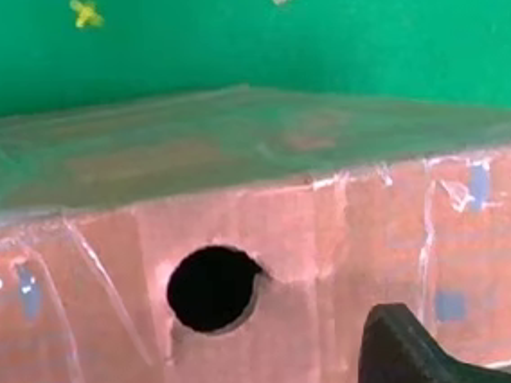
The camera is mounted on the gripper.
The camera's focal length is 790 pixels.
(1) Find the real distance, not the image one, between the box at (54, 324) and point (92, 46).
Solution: 24.4 cm.
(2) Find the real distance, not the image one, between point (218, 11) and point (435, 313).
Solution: 24.2 cm.
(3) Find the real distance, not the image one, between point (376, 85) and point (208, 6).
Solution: 9.0 cm.
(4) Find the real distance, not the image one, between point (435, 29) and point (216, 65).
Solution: 10.4 cm.
